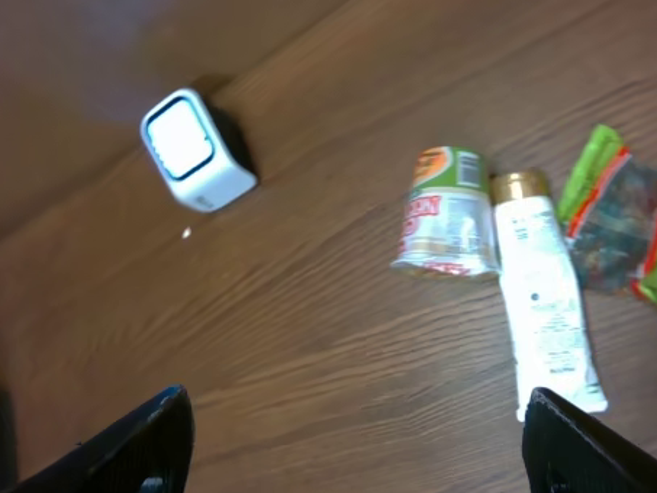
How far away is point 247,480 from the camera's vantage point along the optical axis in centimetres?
54.2

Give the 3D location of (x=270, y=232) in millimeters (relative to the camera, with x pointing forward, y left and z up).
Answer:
(572, 69, 17)

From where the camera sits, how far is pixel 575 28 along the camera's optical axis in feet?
1.42

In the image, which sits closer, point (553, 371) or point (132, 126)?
point (553, 371)

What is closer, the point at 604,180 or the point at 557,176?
the point at 604,180

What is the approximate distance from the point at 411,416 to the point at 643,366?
0.21 metres

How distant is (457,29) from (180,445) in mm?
509

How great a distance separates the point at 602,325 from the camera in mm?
391

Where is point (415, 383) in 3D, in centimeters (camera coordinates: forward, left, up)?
(46.3, -8.7, -13.6)

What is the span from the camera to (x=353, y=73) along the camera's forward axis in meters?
0.55

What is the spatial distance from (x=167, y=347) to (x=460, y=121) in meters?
0.46

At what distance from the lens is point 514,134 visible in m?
0.45

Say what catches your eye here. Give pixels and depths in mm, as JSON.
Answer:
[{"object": "tube", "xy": [548, 308], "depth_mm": 382}]

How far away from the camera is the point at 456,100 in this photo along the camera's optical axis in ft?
1.58

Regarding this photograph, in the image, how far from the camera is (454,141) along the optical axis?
1.561 feet

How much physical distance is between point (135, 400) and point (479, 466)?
1.476 ft

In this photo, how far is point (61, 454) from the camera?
2.285ft

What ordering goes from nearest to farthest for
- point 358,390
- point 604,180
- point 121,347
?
1. point 604,180
2. point 358,390
3. point 121,347
